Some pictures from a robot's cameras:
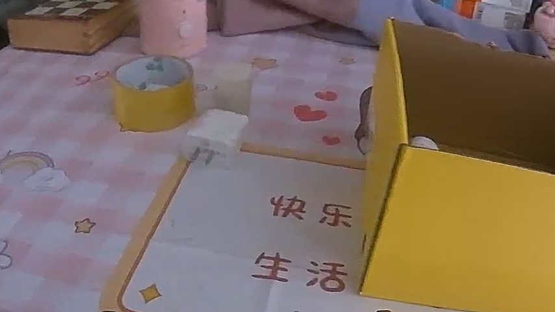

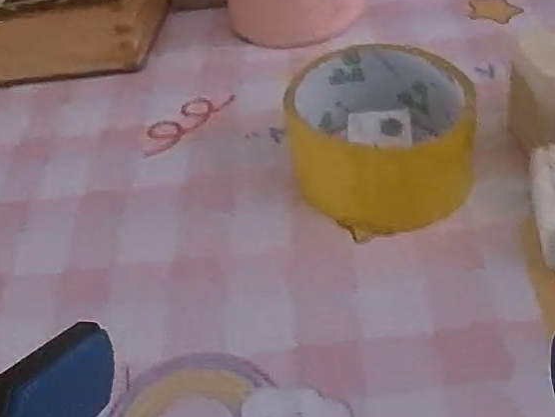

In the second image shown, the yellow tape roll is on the right.
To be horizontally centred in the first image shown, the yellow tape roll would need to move right.
